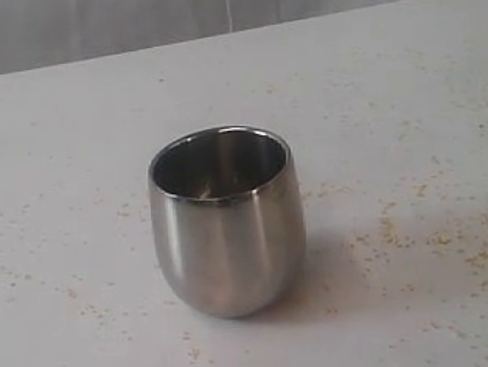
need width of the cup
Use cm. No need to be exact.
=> 7cm
